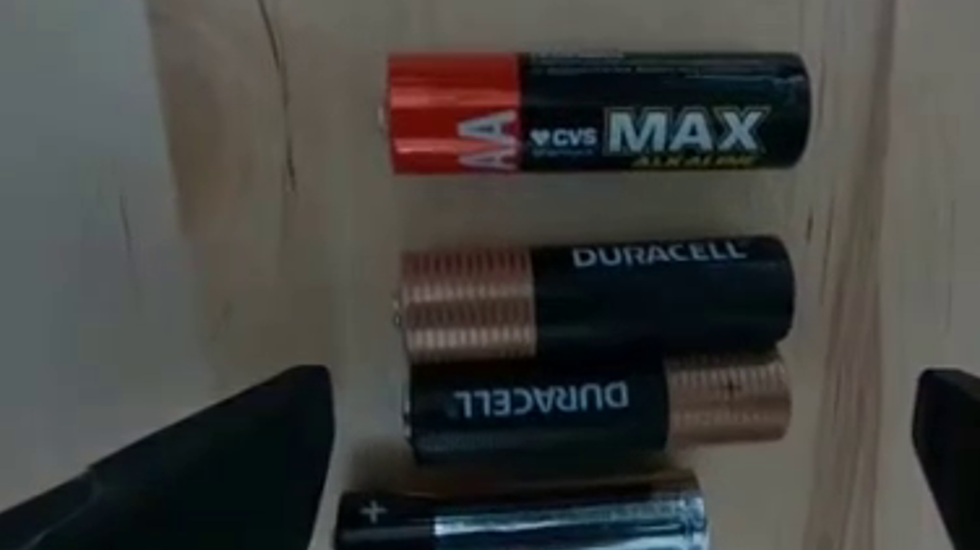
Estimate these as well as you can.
Tell me the horizontal and vertical moves to align the end effector with the black AA battery at x=673, y=298. -> right by 0.5 centimetres, then up by 1.4 centimetres
Work out how far the gripper fingertips are from the red-ended battery at x=540, y=110. -> 3.9 centimetres
the move, not forward, that aims the claw at the slim silver-and-black cylindrical battery at x=574, y=533? -> left by 0.7 centimetres, then down by 1.9 centimetres
camera to the slim silver-and-black cylindrical battery at x=574, y=533 distance pls -> 11.3 centimetres
